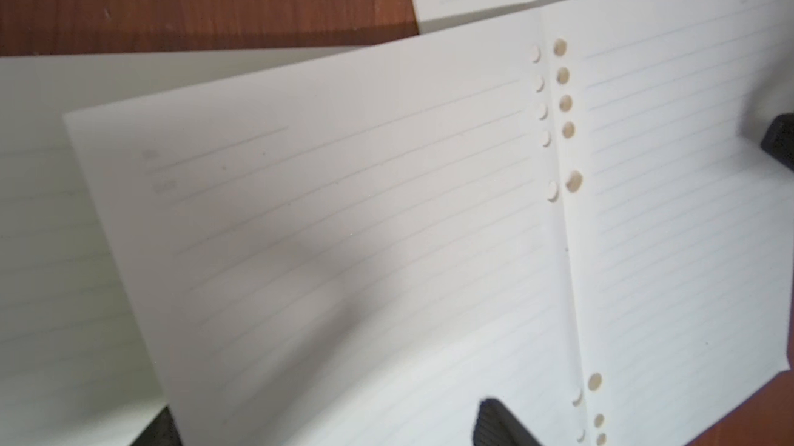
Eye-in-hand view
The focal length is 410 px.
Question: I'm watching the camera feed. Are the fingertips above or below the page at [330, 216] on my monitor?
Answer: below

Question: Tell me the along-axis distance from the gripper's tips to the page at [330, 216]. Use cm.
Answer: 4.4 centimetres

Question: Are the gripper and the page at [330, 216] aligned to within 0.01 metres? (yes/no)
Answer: no

